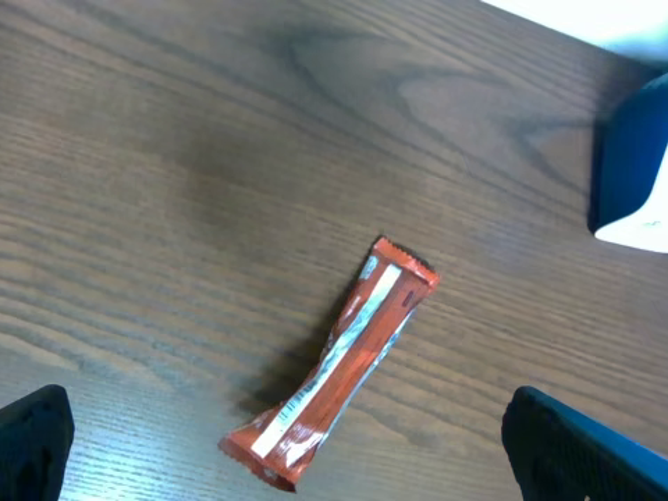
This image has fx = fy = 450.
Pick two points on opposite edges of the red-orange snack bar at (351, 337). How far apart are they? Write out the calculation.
Real span ≈ 17.4 cm
Opposite edges: (253, 471), (413, 255)
Span in pixels = √((413 − 253)² + (471 − 255)²) = 269 px
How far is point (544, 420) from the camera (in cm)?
8.0
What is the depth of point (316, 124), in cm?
32.6
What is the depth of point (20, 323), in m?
0.27
